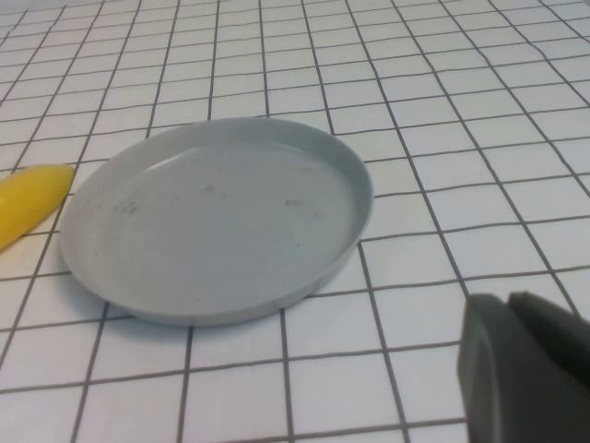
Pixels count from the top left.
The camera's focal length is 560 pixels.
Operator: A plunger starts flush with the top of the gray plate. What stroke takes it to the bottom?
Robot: 1.5 centimeters.
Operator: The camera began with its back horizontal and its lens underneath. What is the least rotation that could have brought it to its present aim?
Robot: 49 degrees.
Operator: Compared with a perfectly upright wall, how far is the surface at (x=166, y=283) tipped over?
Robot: 89 degrees.
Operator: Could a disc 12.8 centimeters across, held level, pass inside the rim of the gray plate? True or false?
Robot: True.
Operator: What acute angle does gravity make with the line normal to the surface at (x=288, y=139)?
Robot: 51 degrees.
